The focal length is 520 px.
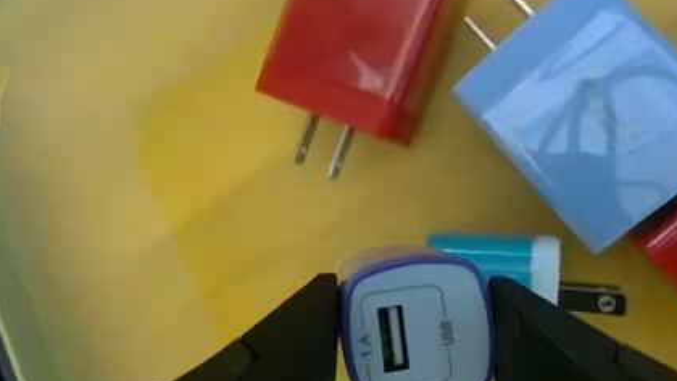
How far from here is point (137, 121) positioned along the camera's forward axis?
0.205 m

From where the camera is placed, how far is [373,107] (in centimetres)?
14.4

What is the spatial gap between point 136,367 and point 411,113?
0.426 ft

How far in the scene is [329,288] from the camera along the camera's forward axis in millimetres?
96

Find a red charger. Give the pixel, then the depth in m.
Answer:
[361,29], 0.145 m

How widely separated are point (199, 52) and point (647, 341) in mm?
175

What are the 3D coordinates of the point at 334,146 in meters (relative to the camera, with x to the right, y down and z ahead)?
(-0.001, -0.015, 0.179)

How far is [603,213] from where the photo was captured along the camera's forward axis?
120 mm

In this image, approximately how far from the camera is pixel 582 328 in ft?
0.254

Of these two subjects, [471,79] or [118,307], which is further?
[118,307]

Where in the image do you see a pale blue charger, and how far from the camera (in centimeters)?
(600, 108), 12.1 centimeters

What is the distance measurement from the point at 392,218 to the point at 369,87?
47mm

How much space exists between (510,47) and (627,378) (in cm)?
9.0

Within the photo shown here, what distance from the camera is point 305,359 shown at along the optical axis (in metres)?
0.071

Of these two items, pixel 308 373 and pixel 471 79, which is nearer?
pixel 308 373

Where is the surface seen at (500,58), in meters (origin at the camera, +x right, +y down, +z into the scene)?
(0.041, -0.033, 0.130)

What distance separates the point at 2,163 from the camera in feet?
0.570

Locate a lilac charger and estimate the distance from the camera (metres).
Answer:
(418,334), 0.093 metres

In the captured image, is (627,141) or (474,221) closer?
(627,141)

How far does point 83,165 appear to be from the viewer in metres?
0.195
